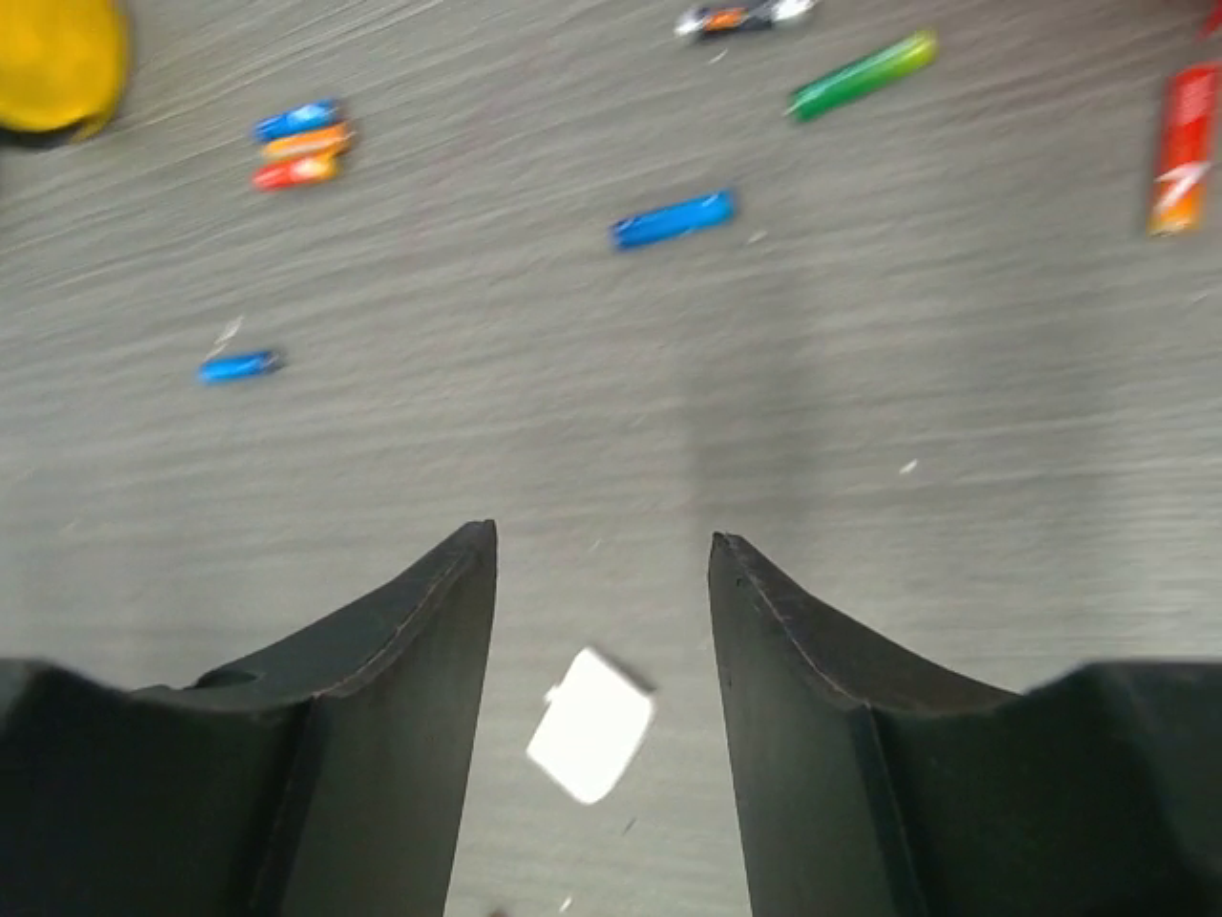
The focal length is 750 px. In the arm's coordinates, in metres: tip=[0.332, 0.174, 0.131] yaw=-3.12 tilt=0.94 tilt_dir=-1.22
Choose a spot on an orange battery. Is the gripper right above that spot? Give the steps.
Orange battery: at (1177, 211)
Where the gripper would land: (745, 511)
Offset right in the picture ≈ 0.119 m
Offset up in the picture ≈ 0.083 m
Picture right, in the arm's axes = (cos(yaw), sin(yaw)) = (cos(-3.12), sin(-3.12)) = (-1.000, -0.022)
Picture up, in the arm's axes = (-sin(yaw), cos(yaw)) = (0.022, -1.000)
Move = offset right × picture right + offset up × picture up = 0.119 × (-1.000, -0.022) + 0.083 × (0.022, -1.000) = (-0.117, -0.086) m
Target = tip + move = (0.332, 0.174) + (-0.117, -0.086) = (0.215, 0.088) m
Distance to move = √((-0.117)² + (-0.086)²) = 0.145 m
Lined up (within 0.02 m)? 0.145 ≥ 0.02, so no
